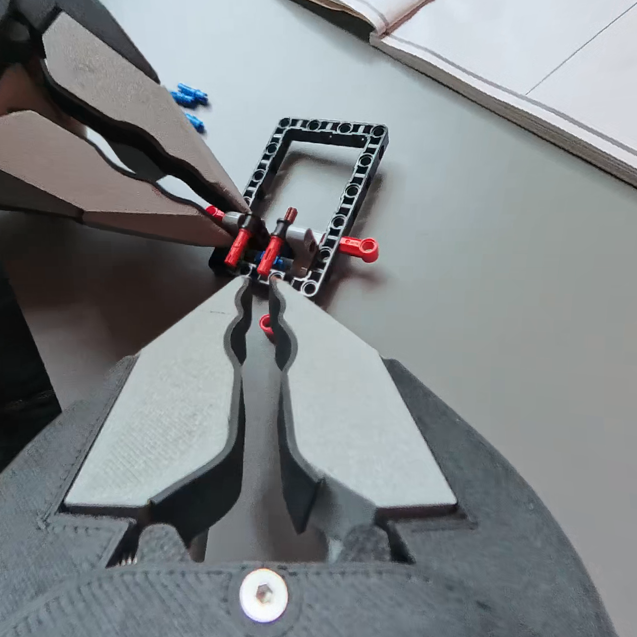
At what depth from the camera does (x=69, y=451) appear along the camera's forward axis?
2.60 inches

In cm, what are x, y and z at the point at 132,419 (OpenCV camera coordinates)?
(-3.7, 2.0, 7.4)

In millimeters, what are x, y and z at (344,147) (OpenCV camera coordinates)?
(11, -86, 207)

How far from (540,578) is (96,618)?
0.059 m

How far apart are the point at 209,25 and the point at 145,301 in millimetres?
204

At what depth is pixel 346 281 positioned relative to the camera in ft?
0.584

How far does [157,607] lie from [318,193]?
18.1 centimetres

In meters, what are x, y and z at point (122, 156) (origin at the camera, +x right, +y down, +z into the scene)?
(-0.098, -0.080, 0.187)

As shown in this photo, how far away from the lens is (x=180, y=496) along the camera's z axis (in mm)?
63

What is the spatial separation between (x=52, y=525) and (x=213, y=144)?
0.689 feet

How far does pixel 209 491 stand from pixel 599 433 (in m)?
0.135

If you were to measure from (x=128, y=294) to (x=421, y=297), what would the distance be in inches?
5.43

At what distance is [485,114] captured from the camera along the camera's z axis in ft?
0.669

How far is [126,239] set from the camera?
0.203m

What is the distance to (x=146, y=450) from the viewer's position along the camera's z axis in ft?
0.225

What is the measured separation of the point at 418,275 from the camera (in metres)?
0.175

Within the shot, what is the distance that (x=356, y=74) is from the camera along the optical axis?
22.6 centimetres

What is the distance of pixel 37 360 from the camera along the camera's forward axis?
0.213 metres
